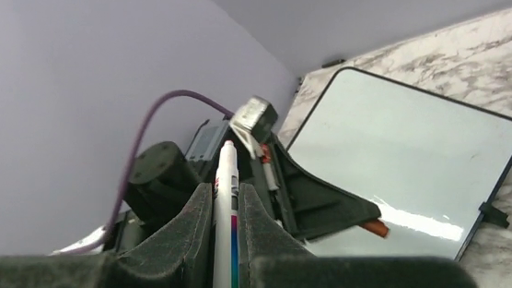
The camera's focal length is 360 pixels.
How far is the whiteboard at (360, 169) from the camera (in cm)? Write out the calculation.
True span: about 28.9 cm
Edge pixels: (289, 146), (479, 207)
Span in the image = sqrt((479 - 289)^2 + (207 - 146)^2) = 200 px
Distance from the camera = focal length * true span / span in the image = 360 * 28.9 / 200 = 52.0 cm
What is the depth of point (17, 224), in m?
0.716
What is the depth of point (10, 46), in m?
0.729
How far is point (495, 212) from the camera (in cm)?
45.7
